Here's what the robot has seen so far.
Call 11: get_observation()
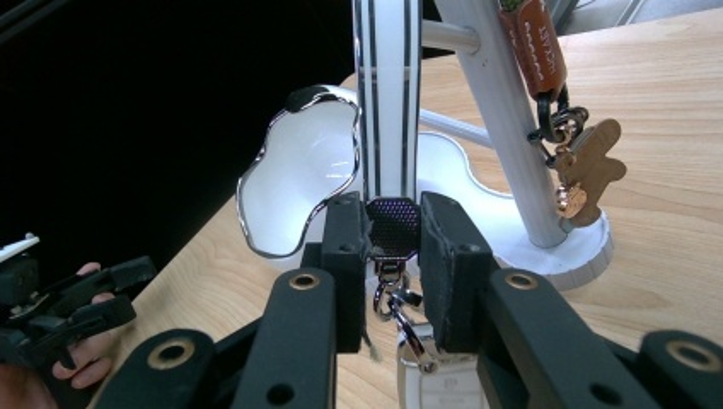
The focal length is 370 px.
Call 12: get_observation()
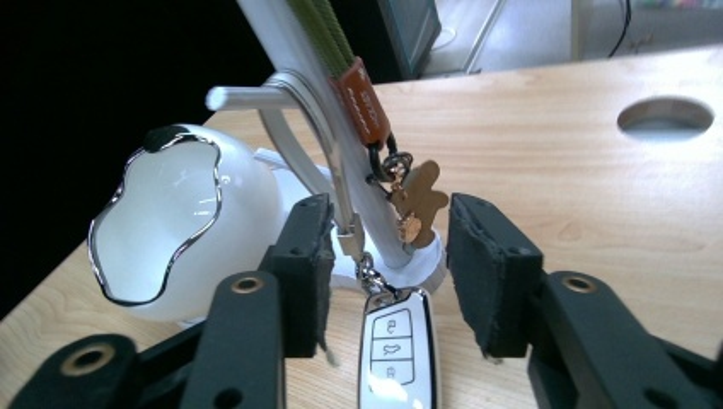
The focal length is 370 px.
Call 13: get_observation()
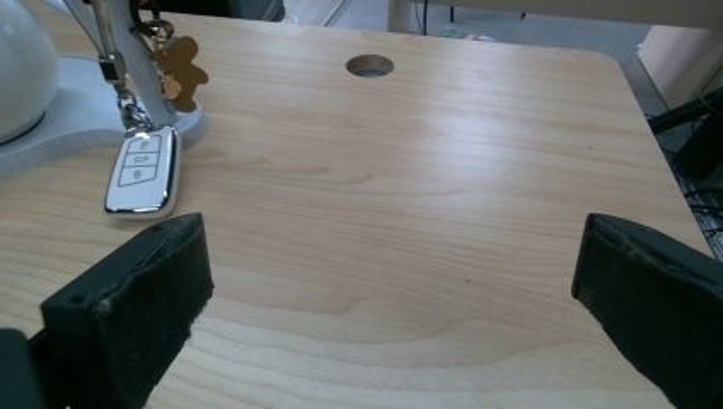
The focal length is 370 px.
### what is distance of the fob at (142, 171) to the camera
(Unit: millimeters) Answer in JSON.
{"answer_mm": 237}

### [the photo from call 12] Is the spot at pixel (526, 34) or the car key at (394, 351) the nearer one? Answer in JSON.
{"answer": "car key at (394, 351)"}

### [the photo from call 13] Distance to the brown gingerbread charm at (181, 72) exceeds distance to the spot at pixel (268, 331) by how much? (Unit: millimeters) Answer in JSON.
{"answer_mm": 81}

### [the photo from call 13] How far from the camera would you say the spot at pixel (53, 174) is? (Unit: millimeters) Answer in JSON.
{"answer_mm": 271}

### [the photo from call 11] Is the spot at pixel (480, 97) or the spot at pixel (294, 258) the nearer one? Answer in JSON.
{"answer": "spot at pixel (480, 97)"}

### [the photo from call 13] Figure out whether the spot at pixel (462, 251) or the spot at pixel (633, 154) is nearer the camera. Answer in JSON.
{"answer": "spot at pixel (462, 251)"}

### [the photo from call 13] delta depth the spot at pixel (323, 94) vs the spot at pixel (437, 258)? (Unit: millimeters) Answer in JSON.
{"answer_mm": 124}

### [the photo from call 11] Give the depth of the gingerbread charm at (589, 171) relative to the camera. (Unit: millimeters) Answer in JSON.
{"answer_mm": 166}

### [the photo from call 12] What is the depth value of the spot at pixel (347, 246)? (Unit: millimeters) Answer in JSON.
{"answer_mm": 176}

